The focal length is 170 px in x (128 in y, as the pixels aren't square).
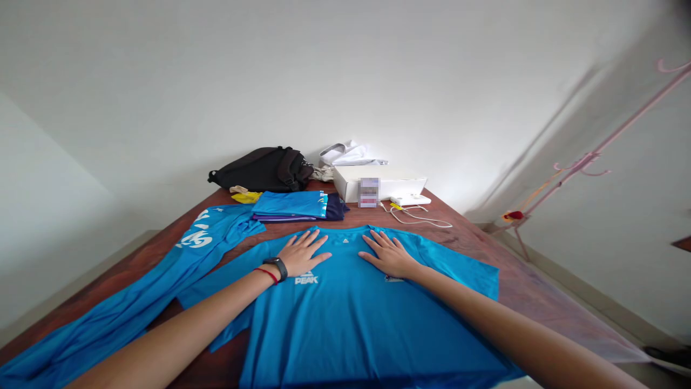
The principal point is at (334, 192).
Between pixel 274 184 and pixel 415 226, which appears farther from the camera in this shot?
pixel 274 184

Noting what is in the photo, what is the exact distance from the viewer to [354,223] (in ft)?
1.82

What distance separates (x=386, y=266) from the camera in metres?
0.37

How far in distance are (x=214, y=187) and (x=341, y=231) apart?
93.0cm

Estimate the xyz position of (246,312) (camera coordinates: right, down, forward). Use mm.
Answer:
(-158, 285, 299)

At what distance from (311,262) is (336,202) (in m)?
0.31

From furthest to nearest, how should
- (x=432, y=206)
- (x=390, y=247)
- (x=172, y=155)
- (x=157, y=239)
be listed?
(x=172, y=155) → (x=432, y=206) → (x=157, y=239) → (x=390, y=247)

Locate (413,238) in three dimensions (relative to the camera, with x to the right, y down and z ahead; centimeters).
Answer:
(23.1, 17.9, 49.0)

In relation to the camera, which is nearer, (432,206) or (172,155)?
(432,206)

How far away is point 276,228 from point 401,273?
37.8 cm

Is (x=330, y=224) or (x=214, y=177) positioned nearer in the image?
(x=330, y=224)

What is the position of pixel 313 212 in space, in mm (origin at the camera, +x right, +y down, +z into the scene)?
(-68, 86, 540)

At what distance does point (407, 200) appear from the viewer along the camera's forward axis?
667mm

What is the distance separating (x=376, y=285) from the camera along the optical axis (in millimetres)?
359

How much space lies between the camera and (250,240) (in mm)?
481

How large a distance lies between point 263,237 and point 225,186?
390 mm

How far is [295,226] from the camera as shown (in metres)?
0.54

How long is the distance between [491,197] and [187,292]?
1.79 m

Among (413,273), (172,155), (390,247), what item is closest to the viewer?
(413,273)

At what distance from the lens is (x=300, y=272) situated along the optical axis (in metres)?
0.37

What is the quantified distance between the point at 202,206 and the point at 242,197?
0.15 metres

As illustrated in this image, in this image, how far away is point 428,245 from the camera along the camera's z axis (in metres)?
0.47

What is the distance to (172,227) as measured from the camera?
1.719ft
